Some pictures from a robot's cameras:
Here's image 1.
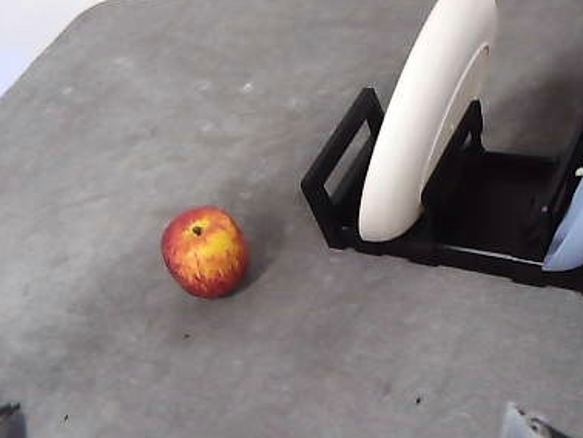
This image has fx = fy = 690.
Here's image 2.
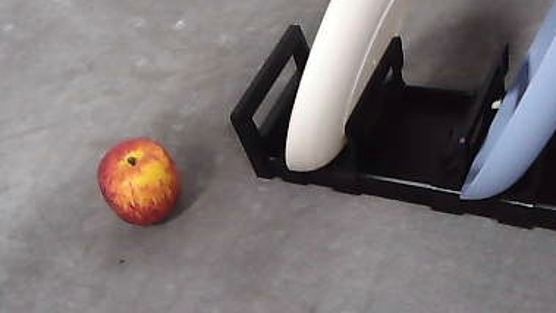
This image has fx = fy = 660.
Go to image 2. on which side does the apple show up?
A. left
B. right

A. left

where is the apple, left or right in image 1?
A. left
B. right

A. left

